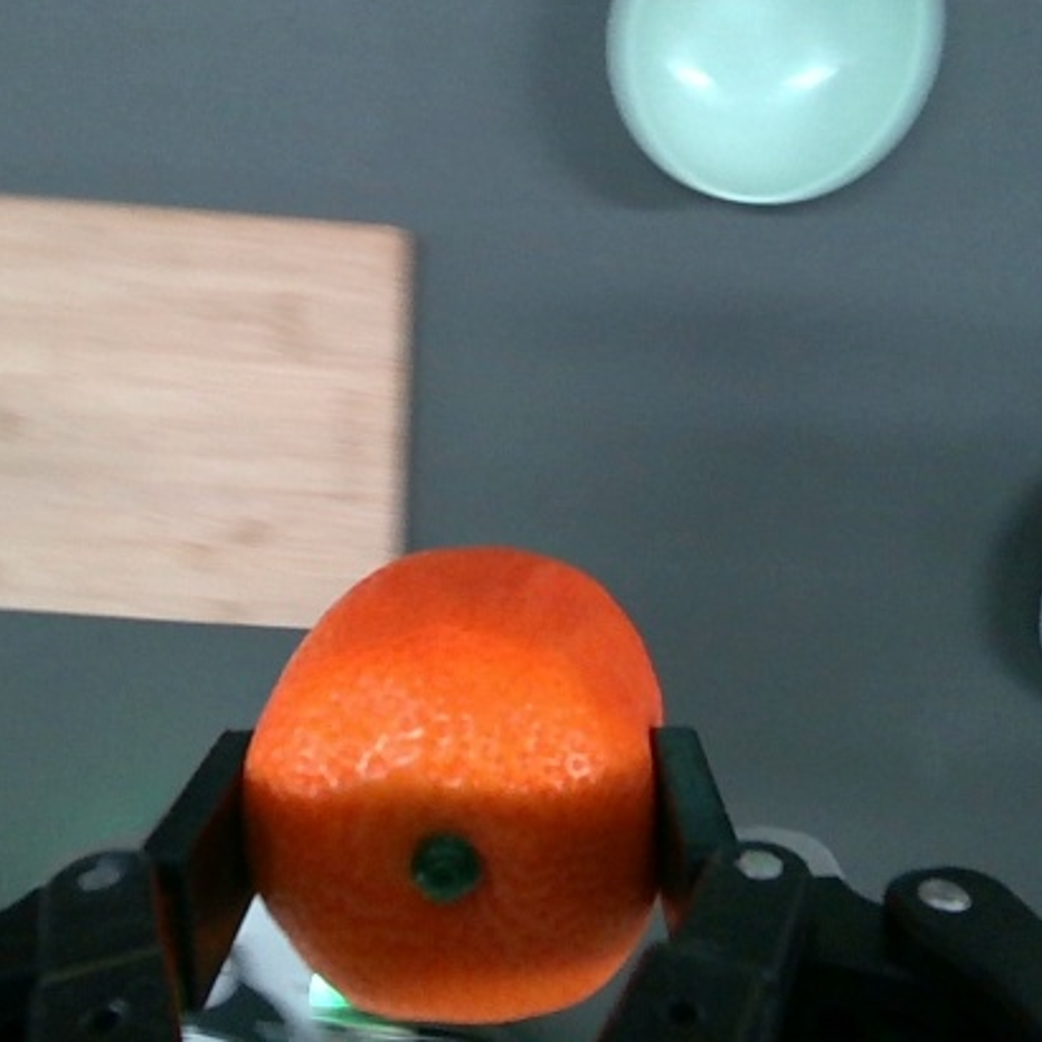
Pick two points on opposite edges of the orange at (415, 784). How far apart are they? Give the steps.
Physical span ~ 5.8 cm
Edge pixels: (244, 779), (654, 791)
Span in pixels = sqrt((654 - 244)**2 + (791 - 779)**2) = 410 px
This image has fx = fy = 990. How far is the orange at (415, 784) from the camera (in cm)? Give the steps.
Depth = focal length * physical span / span in pixels = 990 * 5.8 / 410 = 14.0 cm
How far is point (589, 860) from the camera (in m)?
0.13
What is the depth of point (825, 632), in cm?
59.8
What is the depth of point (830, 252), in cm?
50.5
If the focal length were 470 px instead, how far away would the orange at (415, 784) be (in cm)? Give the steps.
Depth = focal length * physical span / span in pixels = 470 * 5.8 / 410 = 6.6 cm
